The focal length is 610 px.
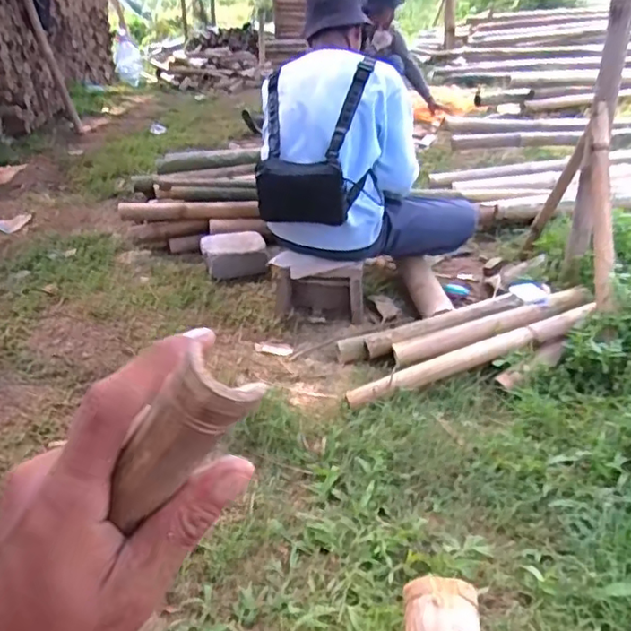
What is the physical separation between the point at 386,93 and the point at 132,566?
1.569 meters

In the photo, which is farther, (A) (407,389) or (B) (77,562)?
(A) (407,389)

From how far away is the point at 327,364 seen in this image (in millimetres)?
1557

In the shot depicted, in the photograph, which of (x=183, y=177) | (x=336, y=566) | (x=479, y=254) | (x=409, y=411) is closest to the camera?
(x=336, y=566)

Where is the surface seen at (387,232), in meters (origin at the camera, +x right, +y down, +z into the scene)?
(0.206, -0.236, 1.738)

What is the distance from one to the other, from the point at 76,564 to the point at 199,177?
2.257 metres

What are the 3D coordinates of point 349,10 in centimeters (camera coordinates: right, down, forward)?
(9.7, -87.9, 175.7)

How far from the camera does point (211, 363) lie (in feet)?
5.193

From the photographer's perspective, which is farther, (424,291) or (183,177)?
(183,177)

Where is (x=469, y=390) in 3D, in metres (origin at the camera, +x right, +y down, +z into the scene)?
(0.348, 0.169, 1.381)

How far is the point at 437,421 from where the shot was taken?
1.271 m

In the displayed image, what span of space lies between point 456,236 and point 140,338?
0.989m

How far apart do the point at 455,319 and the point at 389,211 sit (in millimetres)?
397

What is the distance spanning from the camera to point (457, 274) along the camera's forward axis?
208.1 centimetres

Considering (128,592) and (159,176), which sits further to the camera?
(159,176)

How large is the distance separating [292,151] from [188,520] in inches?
57.41

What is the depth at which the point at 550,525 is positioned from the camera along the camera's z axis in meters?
1.030

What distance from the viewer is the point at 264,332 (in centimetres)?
172.4

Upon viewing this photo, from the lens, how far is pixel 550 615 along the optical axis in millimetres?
889

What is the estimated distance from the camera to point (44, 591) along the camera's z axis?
234 mm

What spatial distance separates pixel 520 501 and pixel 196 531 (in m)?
0.963

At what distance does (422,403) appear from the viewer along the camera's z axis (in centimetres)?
133.6

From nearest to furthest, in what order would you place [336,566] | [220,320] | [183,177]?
[336,566] < [220,320] < [183,177]
